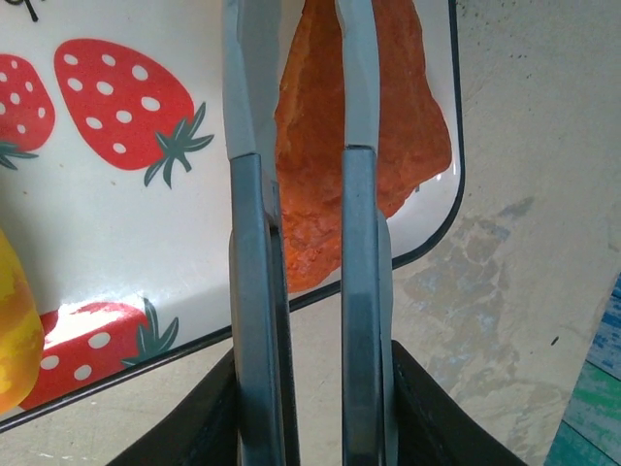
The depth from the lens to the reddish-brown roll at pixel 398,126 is 5.7 inches.
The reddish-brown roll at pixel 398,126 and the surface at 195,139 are 3.6 inches apart.
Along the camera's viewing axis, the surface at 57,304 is 6.7 inches out.
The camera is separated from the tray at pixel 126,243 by 6.9 inches.
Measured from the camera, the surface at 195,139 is 6.8 inches away.
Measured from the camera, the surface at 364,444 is 2.9 inches away.
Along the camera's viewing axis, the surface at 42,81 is 5.7 inches out.
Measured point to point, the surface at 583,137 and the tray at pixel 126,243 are 12.2 inches apart.
